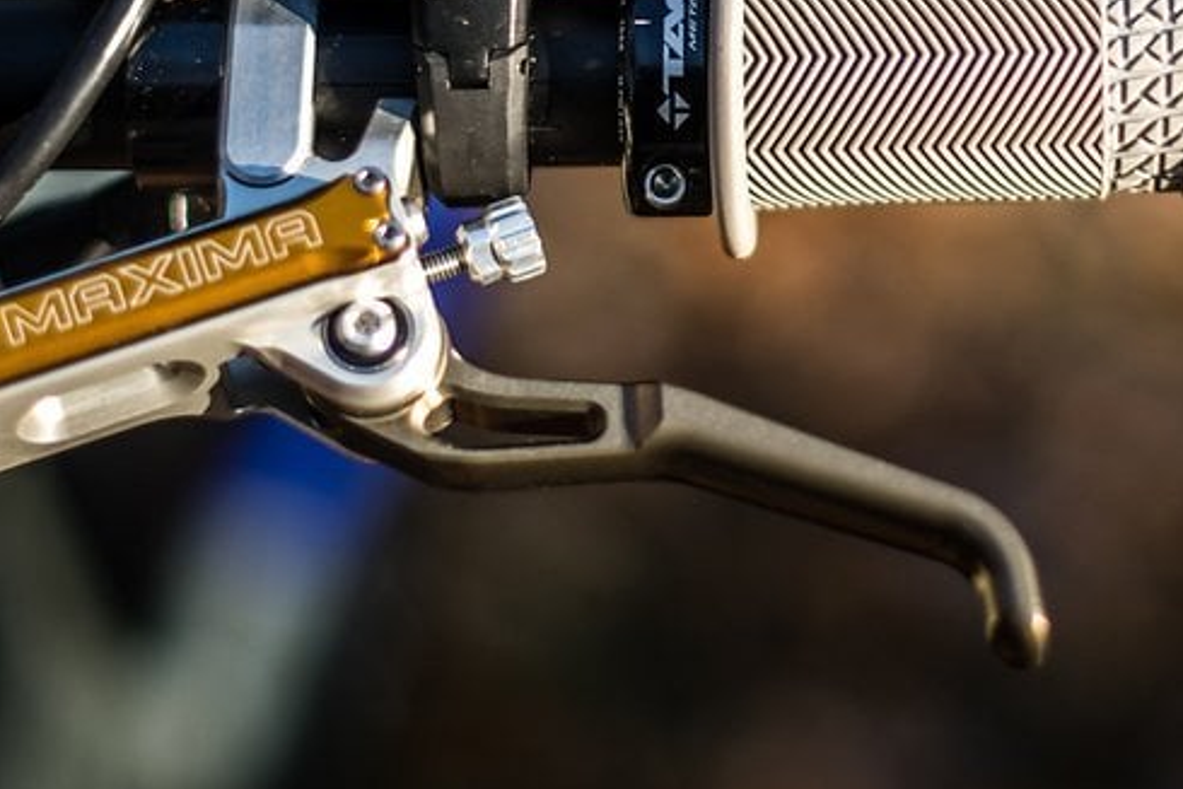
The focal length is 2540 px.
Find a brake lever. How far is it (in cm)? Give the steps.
Location: (708, 459)
Edge pixels: (278, 404), (1032, 558)
Size in the image = sqrt((1032 - 278)**2 + (558 - 404)**2) = 770 px
Actual size ~ 9.2 cm
Distance from the camera = focal length * actual size / size in the image = 2540 * 9.2 / 770 = 30.3 cm
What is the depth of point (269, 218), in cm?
29.2
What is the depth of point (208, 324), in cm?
28.8
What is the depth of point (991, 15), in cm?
31.6
